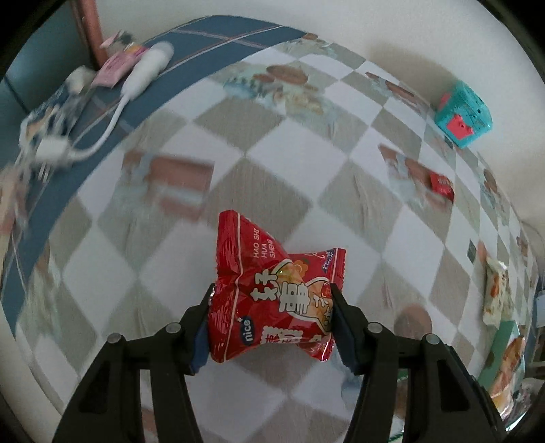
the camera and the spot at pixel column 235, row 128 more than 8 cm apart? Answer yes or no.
yes
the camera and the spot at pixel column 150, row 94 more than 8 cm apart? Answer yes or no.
yes
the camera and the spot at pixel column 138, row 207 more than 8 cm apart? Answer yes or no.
yes
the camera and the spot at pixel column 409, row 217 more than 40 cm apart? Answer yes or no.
no
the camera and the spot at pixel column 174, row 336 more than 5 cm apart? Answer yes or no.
yes
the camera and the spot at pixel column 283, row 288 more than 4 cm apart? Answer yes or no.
yes
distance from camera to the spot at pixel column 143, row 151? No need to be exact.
approx. 15 cm
